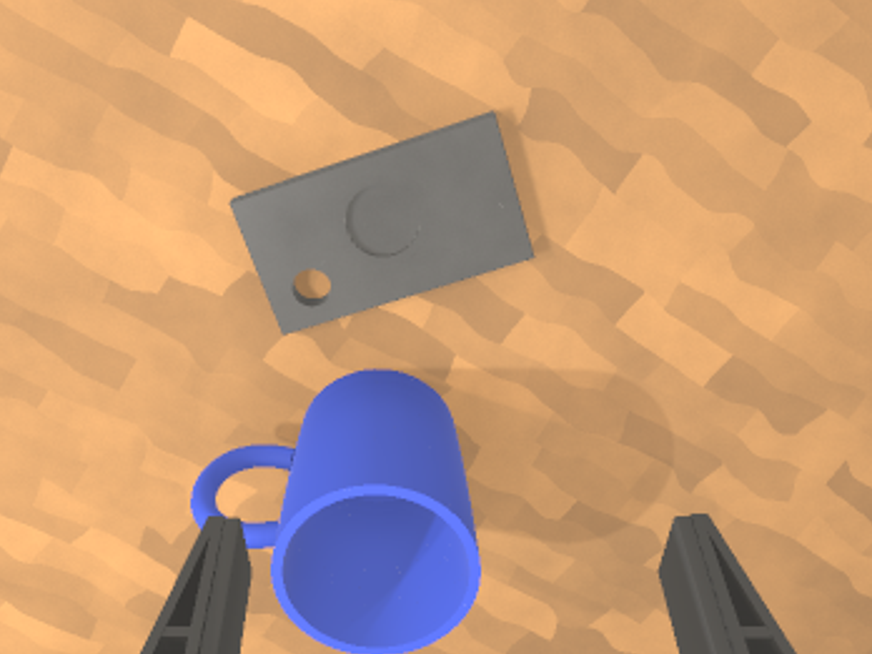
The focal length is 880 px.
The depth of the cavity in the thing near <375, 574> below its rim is 0.10 m.
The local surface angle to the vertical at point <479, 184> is 90°.
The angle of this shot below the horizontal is 68°.
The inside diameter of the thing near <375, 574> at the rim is 0.07 m.
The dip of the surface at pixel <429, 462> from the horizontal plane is 89°.
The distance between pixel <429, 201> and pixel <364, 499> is 0.15 m.
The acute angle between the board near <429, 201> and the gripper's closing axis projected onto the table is 17°.
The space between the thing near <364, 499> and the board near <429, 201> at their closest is 0.03 m.
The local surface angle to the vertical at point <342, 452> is 1°.
